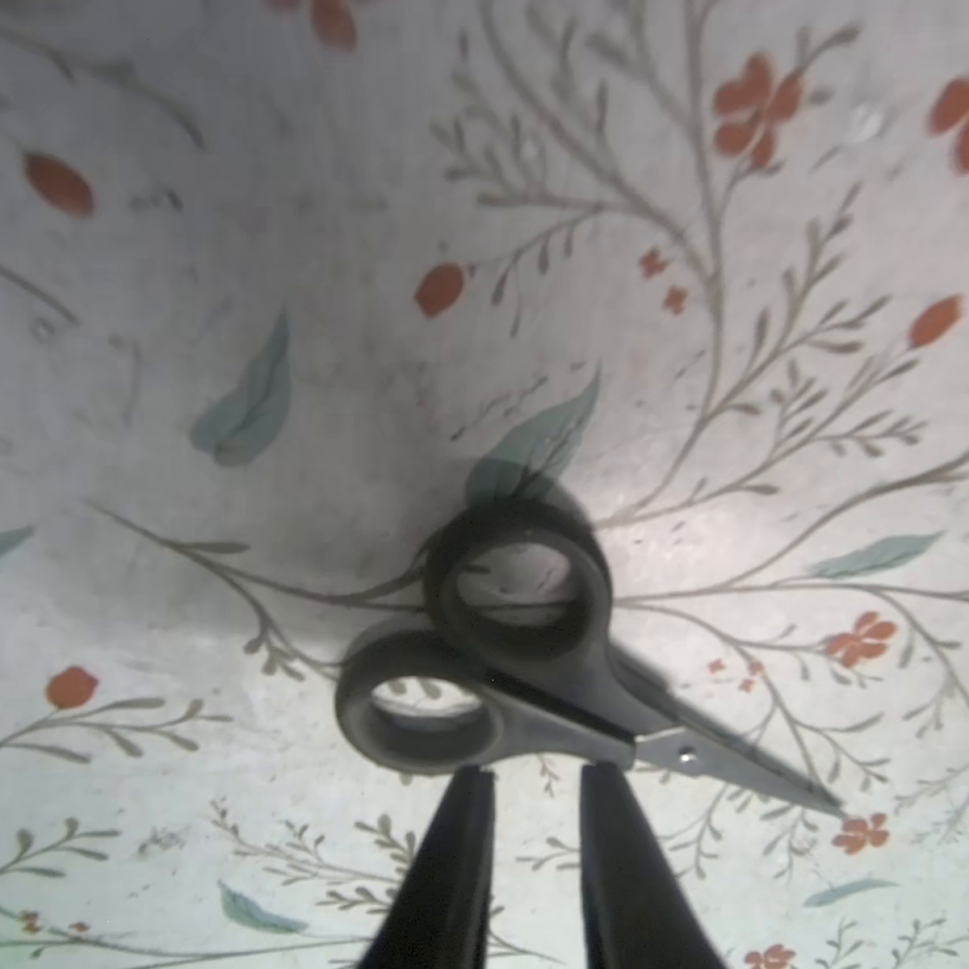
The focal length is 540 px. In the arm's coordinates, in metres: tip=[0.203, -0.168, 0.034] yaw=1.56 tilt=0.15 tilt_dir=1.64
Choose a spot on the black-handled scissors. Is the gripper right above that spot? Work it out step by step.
Black-handled scissors: pixel (566, 698)
Going straight down, the gripper lands at: (517, 700)
Error right in the picture ≈ 0.010 m
Error up in the picture ≈ -0.002 m
Picture right, in the arm's axes = (cos(yaw), sin(yaw)) = (cos(1.56), sin(1.56)) = (0.011, 1.000)
Picture up, in the arm's axes = (-sin(yaw), cos(yaw)) = (-1.000, 0.011)
Move = error right × picture right + error up × picture up = 0.010 × (0.011, 1.000) + (-0.002) × (-1.000, 0.011) = (0.002, 0.010) m
Goal = tip + move = (0.203, -0.168) + (0.002, 0.010) = (0.205, -0.158) m
Distance to move = √(0.002² + 0.010²) = 0.010 m
Lined up (within 0.02 m)? 0.010 < 0.02, so yes
